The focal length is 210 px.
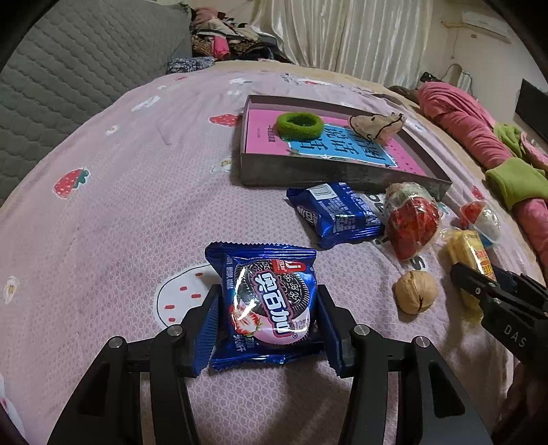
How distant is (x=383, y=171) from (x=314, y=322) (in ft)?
0.626

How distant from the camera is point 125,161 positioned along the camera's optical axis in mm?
207

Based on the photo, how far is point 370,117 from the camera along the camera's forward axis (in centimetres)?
28.3

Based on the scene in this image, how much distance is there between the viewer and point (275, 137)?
278mm

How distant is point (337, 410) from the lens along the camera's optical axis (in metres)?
0.082

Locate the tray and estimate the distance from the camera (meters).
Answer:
[328, 173], 0.207 meters

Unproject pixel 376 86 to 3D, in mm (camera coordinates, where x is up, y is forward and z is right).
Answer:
(979, 1016, 701)

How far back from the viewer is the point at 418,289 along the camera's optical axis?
4.53 inches

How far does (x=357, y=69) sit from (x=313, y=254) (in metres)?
2.918

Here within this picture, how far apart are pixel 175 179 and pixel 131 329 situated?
0.488 ft

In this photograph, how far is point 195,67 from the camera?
31.99 inches

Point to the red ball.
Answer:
(413, 220)

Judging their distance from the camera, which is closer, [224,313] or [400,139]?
[224,313]

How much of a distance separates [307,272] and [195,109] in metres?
0.370

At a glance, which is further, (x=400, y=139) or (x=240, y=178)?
(x=400, y=139)

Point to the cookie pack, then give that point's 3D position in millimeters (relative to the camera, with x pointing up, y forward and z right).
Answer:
(269, 304), at (-34, 100, -1)

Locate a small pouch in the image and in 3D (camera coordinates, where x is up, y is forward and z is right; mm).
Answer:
(376, 124), at (174, 273, 169)

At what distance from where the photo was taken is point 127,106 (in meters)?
0.349

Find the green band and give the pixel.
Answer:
(299,123)

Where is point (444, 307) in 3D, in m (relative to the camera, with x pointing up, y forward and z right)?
(-0.061, 0.123, 0.144)

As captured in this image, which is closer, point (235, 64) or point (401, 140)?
point (401, 140)

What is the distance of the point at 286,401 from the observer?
87mm

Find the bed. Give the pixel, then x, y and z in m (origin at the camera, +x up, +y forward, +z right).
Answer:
(113, 219), at (0.014, 0.150, -0.139)
